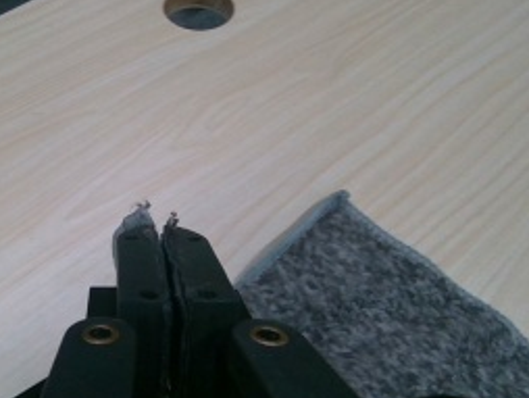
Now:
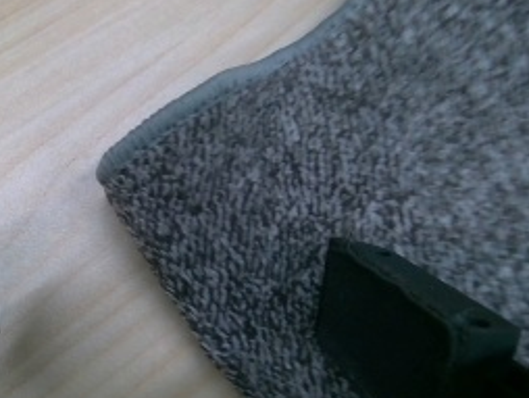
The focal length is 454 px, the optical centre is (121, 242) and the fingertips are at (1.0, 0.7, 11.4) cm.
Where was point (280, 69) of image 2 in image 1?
[252, 283]
